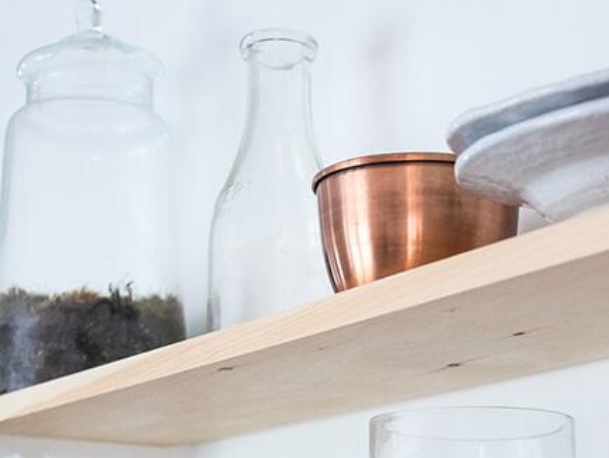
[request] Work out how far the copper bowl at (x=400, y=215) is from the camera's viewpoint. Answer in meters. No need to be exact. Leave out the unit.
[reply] 1.2
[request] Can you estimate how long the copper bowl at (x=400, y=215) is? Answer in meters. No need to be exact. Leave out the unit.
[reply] 0.1
